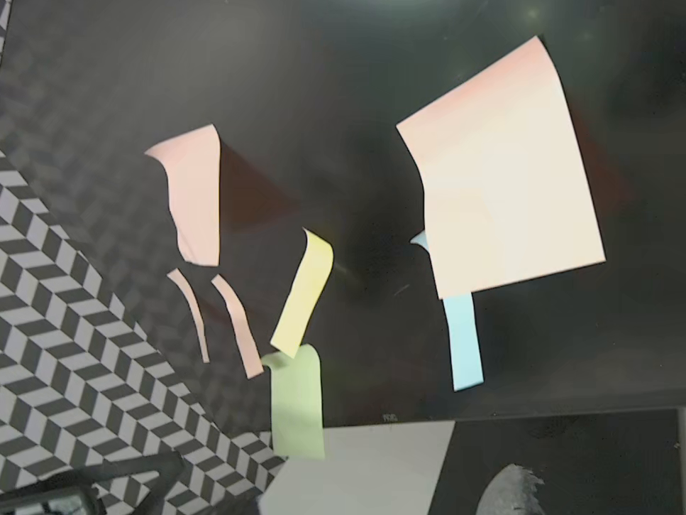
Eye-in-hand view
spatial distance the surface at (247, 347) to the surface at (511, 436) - 0.269 m
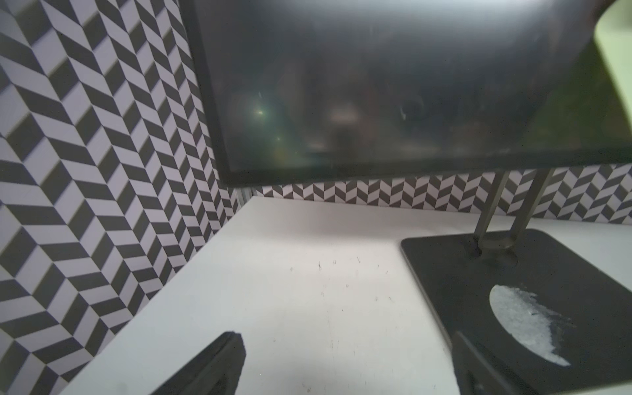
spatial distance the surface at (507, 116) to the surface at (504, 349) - 0.215 m
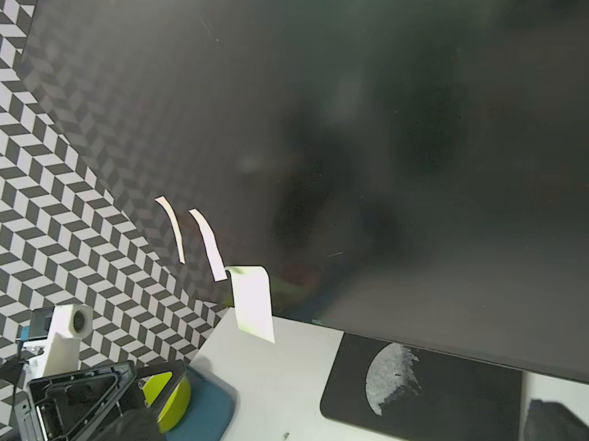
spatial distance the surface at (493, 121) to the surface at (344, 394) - 0.433 m
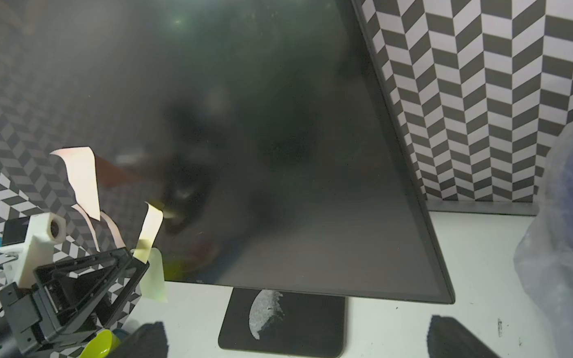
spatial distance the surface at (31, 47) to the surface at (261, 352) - 0.471 m
